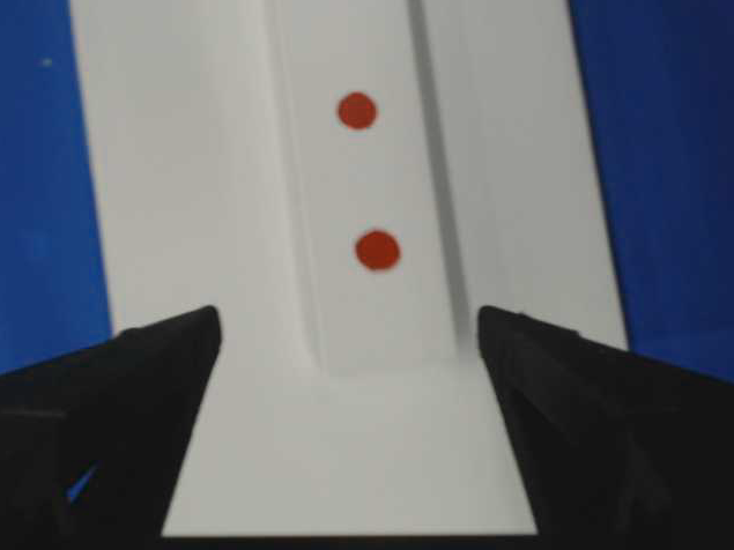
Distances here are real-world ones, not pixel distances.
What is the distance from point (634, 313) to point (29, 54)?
0.953ft

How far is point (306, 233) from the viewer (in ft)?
1.053

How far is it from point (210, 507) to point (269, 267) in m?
0.102

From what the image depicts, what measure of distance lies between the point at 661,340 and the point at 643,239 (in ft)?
0.158

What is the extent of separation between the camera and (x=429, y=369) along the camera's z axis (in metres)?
0.327

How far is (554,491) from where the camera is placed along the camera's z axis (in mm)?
123

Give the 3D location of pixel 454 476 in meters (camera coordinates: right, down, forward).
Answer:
(0.038, 0.087, 0.323)

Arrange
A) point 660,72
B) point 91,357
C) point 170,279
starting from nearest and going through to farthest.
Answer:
point 91,357
point 170,279
point 660,72

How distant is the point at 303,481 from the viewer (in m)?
0.312

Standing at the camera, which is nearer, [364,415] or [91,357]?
[91,357]

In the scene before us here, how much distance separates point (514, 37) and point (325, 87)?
95 mm

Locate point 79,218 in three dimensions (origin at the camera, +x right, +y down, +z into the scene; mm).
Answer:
(-119, -23, 311)

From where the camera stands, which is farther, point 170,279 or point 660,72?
point 660,72

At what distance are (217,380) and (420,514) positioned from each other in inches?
4.04

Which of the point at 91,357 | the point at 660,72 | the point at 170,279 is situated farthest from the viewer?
the point at 660,72

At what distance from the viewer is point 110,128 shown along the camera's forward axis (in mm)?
314

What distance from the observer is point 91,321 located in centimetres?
30.8

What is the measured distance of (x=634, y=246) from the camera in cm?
35.6

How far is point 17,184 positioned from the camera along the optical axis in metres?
0.307

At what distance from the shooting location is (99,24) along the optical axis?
1.045ft

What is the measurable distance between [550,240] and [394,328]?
0.279 ft

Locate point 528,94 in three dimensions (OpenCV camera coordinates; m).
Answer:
(0.075, -0.084, 0.350)
